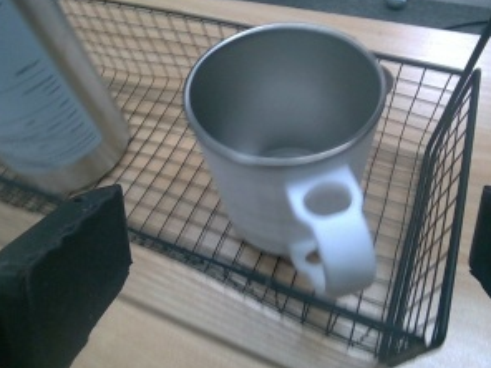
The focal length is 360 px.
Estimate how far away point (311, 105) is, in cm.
21.6
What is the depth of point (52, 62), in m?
0.19
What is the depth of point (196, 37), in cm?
34.9
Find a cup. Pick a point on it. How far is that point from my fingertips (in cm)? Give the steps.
Where the fingertips would meet: at (295, 198), depth ≈ 11.2 cm
Cup: at (287, 87), depth ≈ 20.8 cm
Forward = object depth - fingertip depth = 20.8 - 11.2 = 9.6 cm
Right of the fingertips ≈ 0.3 cm
Down from the fingertips ≈ -5.8 cm
Total distance = √(forward² + right² + down²) = √(9.6² + 0.3² + (-5.8)²) = 11.2 cm
